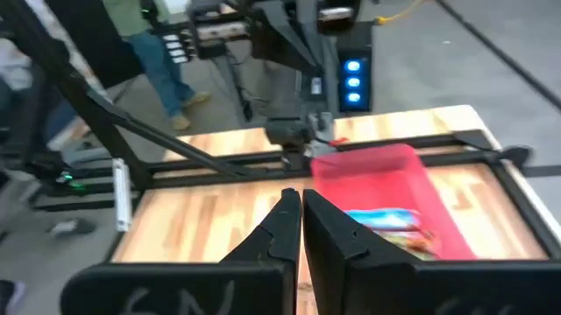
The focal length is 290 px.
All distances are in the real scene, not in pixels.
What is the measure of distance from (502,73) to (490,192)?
218.2cm

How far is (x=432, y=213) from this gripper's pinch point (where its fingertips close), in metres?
0.425

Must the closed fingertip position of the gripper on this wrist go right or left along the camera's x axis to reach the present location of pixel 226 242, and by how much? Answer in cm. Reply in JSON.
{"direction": "left", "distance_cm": 10.6}

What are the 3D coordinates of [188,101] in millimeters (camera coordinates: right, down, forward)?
(-805, -474, 2546)

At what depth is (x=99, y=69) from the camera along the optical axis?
2951 mm

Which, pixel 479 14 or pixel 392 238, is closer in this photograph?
pixel 392 238

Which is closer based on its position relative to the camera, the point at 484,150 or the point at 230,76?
the point at 484,150

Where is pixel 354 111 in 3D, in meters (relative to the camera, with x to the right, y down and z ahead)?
(0.563, -0.321, 2.112)

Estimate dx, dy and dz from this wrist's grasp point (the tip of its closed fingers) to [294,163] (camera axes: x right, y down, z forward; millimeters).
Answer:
(24, -2, 480)

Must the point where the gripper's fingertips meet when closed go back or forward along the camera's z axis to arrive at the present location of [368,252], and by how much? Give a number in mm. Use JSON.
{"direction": "back", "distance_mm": 47}

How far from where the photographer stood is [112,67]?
3006 millimetres

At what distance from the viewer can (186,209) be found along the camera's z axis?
605mm

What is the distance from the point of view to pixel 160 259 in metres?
0.526

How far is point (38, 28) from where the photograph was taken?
16.74 inches

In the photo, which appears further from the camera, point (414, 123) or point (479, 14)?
point (479, 14)

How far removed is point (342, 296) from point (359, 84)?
80.64 inches

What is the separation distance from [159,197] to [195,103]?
2.106 meters

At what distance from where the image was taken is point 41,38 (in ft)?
1.411

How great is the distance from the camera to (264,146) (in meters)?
0.688

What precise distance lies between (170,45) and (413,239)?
1.594m

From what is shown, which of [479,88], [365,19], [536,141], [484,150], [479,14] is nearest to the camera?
[484,150]

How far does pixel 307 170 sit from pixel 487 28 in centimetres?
304.5

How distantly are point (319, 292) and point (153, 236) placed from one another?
56.6 cm

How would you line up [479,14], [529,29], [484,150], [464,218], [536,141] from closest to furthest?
[464,218], [484,150], [536,141], [529,29], [479,14]

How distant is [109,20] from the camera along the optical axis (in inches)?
108.93

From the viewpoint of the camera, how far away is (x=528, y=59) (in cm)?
216.1

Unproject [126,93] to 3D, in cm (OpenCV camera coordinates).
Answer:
(-168.8, -68.9, 316.1)
